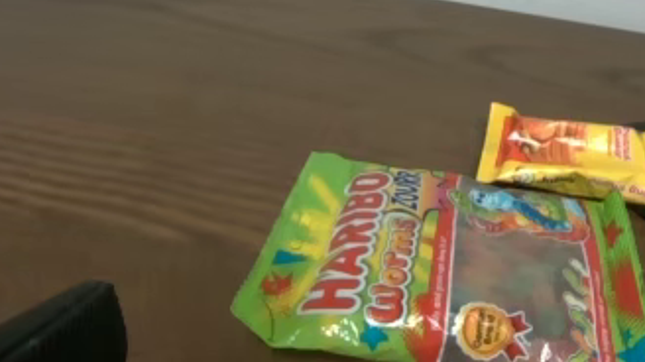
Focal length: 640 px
Input: Say whether the small orange-yellow packet is less than 0.1 m from the pincer tips. Answer yes or no.
Output: no
